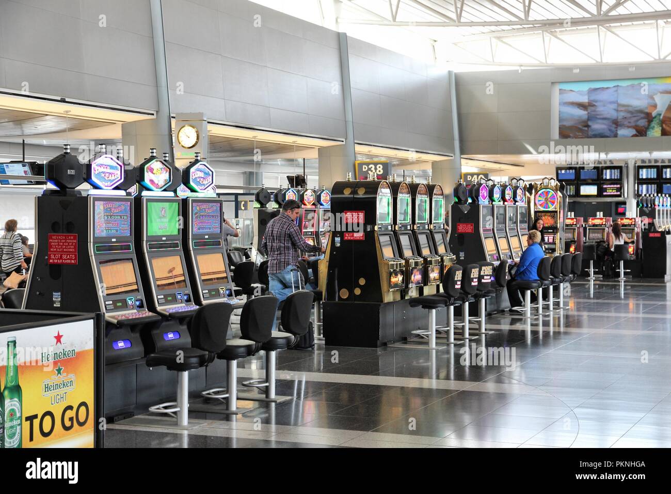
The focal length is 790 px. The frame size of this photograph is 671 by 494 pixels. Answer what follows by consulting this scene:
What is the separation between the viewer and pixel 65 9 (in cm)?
1233

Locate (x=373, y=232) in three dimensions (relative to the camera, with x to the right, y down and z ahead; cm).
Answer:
(48, -18, 977)

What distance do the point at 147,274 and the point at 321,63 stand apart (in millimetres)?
13357

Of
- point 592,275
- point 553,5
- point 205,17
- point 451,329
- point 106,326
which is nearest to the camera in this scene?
point 106,326

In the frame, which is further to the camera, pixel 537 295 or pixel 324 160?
pixel 324 160

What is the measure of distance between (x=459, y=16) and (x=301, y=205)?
8.18 meters

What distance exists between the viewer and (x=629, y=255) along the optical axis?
20250 millimetres

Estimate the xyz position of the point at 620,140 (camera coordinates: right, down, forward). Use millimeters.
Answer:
(8876, -3317, 24500)

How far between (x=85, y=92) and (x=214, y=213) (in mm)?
6517

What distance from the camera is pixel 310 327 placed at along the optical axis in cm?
950

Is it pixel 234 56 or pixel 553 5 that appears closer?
pixel 234 56

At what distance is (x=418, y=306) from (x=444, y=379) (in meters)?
3.11

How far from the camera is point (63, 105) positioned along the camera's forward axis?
41.3ft

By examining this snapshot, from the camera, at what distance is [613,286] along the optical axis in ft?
60.0

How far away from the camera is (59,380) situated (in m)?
3.60

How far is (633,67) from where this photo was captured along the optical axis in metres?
24.2

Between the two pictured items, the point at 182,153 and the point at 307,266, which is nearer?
the point at 307,266

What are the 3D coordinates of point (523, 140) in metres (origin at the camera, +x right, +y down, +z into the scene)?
(6.11, -3.44, 25.56)

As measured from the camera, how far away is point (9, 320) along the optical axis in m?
4.05

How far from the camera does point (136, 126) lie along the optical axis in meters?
14.3

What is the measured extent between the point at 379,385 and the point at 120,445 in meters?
2.73

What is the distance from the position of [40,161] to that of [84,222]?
1546 centimetres

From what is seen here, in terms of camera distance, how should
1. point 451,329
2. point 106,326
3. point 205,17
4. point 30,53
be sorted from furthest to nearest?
point 205,17
point 30,53
point 451,329
point 106,326
